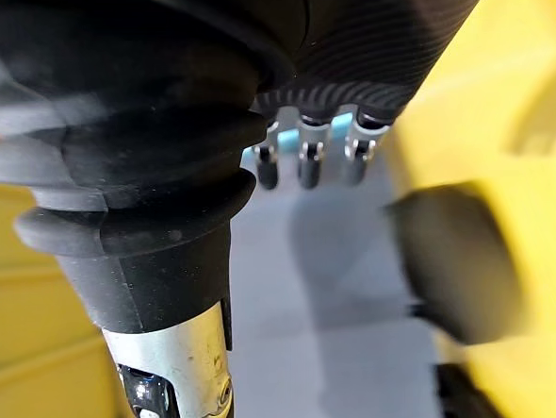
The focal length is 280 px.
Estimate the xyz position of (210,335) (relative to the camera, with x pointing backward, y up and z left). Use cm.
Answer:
(-9.3, -4.2, 2.2)

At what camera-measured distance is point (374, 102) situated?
11.0 cm

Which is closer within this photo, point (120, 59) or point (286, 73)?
point (120, 59)

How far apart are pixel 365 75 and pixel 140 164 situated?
2.98 inches

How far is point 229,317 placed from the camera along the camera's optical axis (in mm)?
102

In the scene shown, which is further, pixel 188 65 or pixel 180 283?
pixel 180 283

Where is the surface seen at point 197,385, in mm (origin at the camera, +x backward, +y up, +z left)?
(-95, -60, 28)

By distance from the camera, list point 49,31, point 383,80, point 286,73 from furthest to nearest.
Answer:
1. point 383,80
2. point 286,73
3. point 49,31

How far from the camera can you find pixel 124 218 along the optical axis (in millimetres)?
59

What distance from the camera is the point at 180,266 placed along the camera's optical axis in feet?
0.247

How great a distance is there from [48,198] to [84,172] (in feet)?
0.043

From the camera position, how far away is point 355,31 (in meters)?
0.075

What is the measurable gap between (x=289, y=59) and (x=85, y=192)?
53mm

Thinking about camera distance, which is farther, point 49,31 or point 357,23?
point 357,23

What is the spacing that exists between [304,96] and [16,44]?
8.1 centimetres

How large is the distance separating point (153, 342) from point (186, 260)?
1.24 inches

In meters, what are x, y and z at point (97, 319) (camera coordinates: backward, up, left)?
(-0.080, -0.032, 0.052)

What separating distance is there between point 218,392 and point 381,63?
0.405ft

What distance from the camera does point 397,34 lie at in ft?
0.257

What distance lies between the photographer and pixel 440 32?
0.081 metres

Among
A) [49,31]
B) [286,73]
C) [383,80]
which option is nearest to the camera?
[49,31]

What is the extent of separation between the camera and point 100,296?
7.5 cm

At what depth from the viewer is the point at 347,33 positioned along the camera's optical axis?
0.246 ft
